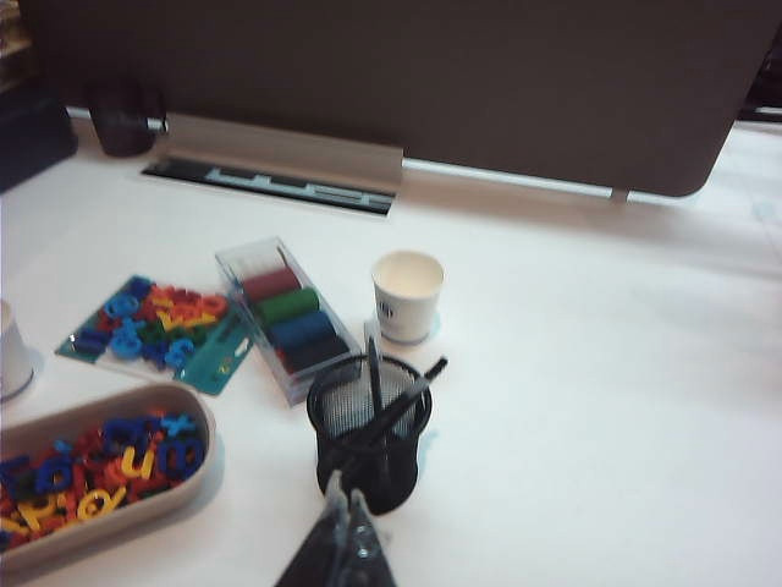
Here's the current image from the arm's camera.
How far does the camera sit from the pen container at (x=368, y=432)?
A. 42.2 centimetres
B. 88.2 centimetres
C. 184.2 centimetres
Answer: A
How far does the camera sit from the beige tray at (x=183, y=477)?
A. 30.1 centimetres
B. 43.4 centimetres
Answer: B
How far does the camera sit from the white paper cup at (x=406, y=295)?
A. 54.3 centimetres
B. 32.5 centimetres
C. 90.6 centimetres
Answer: A
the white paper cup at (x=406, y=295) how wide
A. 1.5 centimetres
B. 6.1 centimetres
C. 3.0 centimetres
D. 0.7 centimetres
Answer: B
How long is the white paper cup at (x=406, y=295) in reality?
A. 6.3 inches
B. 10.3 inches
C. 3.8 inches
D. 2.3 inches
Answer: C
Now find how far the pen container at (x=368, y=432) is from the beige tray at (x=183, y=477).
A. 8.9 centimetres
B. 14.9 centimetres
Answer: B
